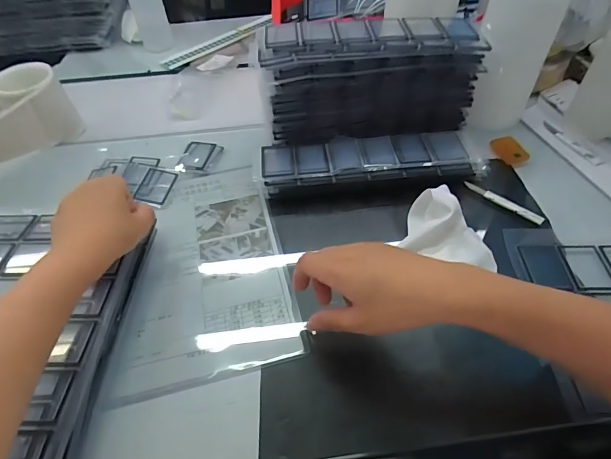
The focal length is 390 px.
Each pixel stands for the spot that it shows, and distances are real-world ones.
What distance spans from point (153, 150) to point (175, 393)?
0.38 meters

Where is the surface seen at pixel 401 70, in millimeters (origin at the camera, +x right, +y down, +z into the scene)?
(126, -208, 505)

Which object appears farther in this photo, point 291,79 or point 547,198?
point 547,198

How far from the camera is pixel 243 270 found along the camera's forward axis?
45.9cm

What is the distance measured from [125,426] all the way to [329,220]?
1.047 ft

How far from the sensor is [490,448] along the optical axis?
981 millimetres

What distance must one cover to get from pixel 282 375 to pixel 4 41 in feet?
3.05

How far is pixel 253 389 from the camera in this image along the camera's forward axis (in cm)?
37.0

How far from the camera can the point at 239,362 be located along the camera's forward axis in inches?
15.22

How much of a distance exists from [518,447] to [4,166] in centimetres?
121.1

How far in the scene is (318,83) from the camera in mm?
497

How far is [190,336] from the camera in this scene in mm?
406

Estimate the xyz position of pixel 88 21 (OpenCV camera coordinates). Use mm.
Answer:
(-448, -431, 800)

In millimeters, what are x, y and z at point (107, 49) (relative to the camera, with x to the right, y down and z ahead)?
(-433, -395, 846)

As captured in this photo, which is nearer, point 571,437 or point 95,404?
point 95,404

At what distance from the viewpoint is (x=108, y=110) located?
66.3cm

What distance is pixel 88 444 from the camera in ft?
1.05

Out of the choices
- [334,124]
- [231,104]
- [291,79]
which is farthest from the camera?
[231,104]

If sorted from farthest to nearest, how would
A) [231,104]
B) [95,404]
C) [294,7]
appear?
1. [294,7]
2. [231,104]
3. [95,404]

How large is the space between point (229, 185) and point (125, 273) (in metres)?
0.21

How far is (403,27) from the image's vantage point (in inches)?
20.06

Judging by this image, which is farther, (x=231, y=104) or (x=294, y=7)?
(x=294, y=7)

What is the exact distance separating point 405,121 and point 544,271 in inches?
10.73
